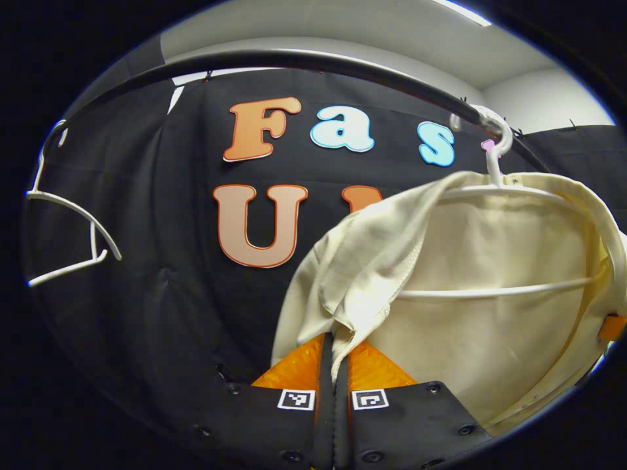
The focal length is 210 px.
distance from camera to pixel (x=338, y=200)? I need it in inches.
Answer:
Roughly 27.5 in.
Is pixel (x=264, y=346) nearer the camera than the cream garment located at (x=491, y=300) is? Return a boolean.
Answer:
False
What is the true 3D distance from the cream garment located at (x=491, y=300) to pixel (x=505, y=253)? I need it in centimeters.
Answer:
Roughly 4.7 cm.
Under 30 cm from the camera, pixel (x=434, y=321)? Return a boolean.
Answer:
True
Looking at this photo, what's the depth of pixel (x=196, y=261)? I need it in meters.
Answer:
Roughly 0.786 m.
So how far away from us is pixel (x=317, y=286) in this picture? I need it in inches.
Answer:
Roughly 6.4 in.
